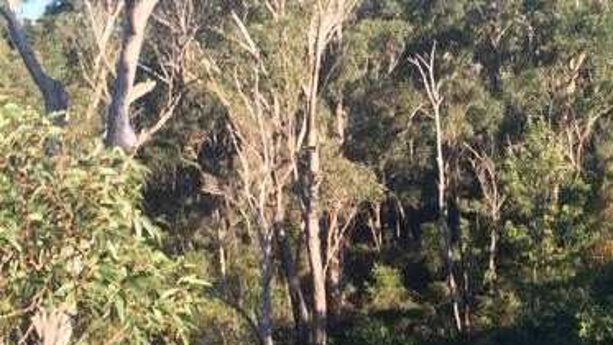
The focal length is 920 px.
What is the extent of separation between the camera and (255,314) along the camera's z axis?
2095 cm

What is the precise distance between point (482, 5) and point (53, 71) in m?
10.4

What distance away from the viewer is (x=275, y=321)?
71.6 ft

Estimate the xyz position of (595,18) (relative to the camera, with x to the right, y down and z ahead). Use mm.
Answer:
(6217, -3311, 19406)

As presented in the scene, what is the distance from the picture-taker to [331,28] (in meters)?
18.4

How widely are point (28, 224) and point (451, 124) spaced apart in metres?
17.3

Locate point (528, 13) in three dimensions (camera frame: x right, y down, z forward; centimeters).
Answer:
(506, -362, 2071)

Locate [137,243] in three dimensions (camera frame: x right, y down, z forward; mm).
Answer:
(-733, 312, 4045)

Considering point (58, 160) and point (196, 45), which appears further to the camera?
point (196, 45)

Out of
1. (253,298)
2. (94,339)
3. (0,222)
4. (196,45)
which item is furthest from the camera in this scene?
(253,298)

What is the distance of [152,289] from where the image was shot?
411cm

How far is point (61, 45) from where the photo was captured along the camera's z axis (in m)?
23.2

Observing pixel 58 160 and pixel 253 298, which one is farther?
pixel 253 298

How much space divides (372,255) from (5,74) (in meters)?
10.5

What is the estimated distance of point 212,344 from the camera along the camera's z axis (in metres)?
18.6

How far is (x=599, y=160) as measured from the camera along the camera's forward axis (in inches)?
817

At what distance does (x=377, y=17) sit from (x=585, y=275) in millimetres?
9994

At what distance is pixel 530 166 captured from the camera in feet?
58.7

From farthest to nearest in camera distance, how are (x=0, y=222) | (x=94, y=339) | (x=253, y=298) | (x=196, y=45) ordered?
(x=253, y=298) > (x=196, y=45) > (x=94, y=339) > (x=0, y=222)

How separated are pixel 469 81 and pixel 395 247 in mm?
5871

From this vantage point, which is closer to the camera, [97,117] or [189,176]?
[97,117]

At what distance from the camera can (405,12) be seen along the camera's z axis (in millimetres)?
22939

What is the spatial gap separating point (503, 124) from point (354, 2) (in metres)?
4.95
